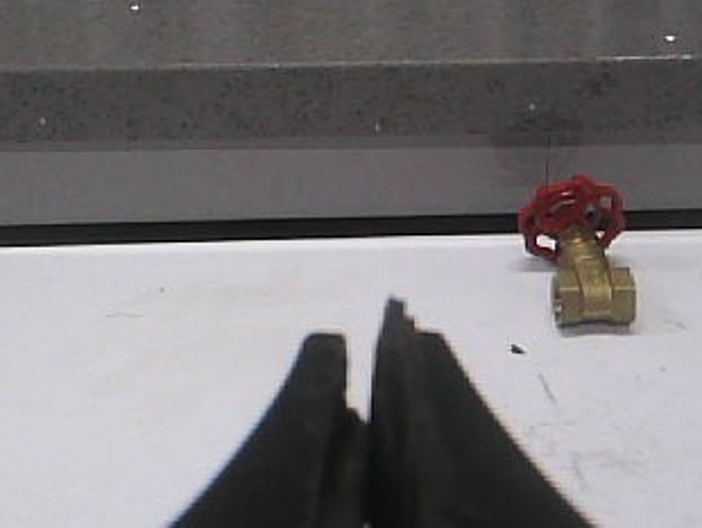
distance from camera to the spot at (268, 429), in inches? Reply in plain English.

Roughly 4.0 inches.

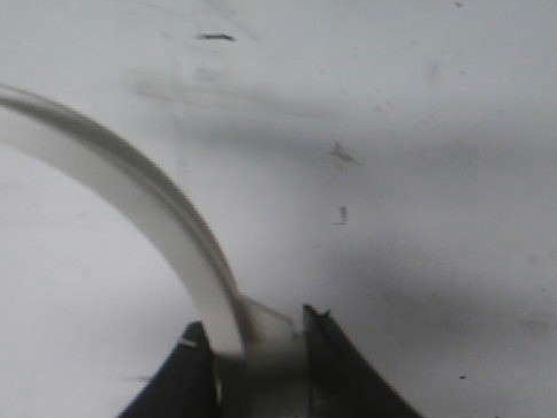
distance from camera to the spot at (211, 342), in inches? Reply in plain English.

Roughly 4.0 inches.

